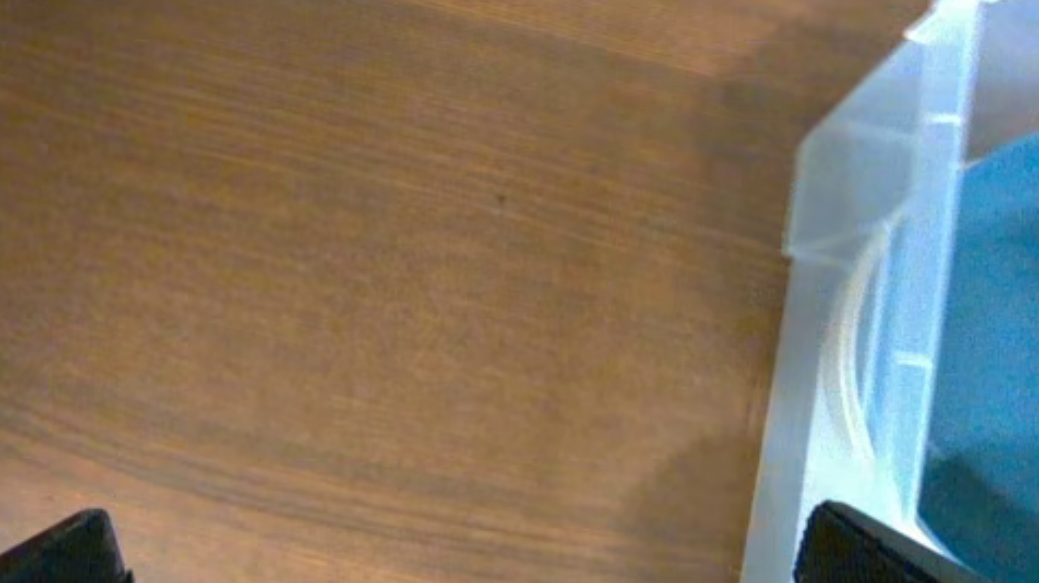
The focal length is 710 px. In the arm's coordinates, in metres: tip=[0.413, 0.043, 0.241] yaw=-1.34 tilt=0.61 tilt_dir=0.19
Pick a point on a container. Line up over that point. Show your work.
Container: pixel (1031, 53)
Where the gripper would land: (448, 444)
Offset right in the picture ≈ 0.239 m
Offset up in the picture ≈ 0.165 m
Picture right, in the arm's axes = (cos(yaw), sin(yaw)) = (cos(-1.34), sin(-1.34)) = (0.229, -0.973)
Picture up, in the arm's axes = (-sin(yaw), cos(yaw)) = (0.973, 0.229)
Move = offset right × picture right + offset up × picture up = 0.239 × (0.229, -0.973) + 0.165 × (0.973, 0.229) = (0.215, -0.195) m
New position = tip + move = (0.413, 0.043) + (0.215, -0.195) = (0.628, -0.152) m
Length of the move = √(0.215² + (-0.195)²) = 0.290 m
Lined up before moving (within 0.02 m)? 0.290 ≥ 0.02, so no
